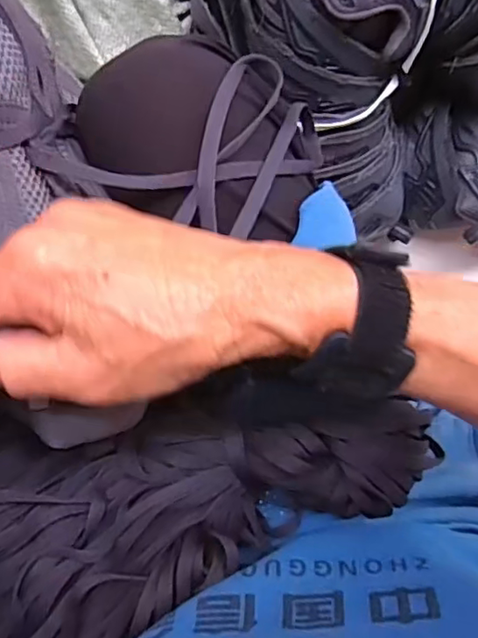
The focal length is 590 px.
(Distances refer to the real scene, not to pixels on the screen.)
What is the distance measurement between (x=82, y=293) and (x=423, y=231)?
2.029 feet

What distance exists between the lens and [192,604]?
0.956 ft

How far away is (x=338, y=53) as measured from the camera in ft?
1.802

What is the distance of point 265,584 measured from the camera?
288 mm

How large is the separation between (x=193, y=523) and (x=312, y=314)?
17.2cm

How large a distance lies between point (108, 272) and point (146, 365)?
0.033 meters

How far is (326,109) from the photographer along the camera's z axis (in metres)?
0.584

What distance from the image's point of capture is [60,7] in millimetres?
581

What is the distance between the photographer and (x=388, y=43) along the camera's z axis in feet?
1.787

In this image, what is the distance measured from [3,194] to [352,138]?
1.378 ft

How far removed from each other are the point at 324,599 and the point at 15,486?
172 millimetres

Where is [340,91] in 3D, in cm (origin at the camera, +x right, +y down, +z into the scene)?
(9.7, -22.0, 58.2)

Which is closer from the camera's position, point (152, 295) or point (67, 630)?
point (152, 295)

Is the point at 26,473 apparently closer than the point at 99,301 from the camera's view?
No

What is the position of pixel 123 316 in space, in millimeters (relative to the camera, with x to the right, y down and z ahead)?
(-38, 0, 188)

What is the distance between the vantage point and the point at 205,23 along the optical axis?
58.4 centimetres

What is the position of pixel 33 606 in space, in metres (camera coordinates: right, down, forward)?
(-0.107, 0.149, 0.299)

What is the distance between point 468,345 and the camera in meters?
0.209

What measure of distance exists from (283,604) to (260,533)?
0.053 metres

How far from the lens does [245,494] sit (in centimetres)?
32.7
